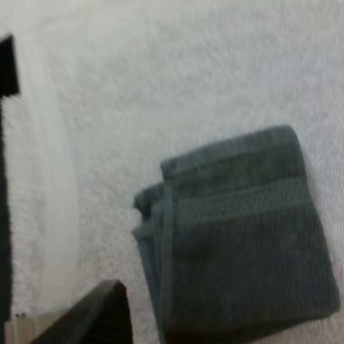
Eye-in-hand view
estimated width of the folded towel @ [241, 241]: 15.2 cm
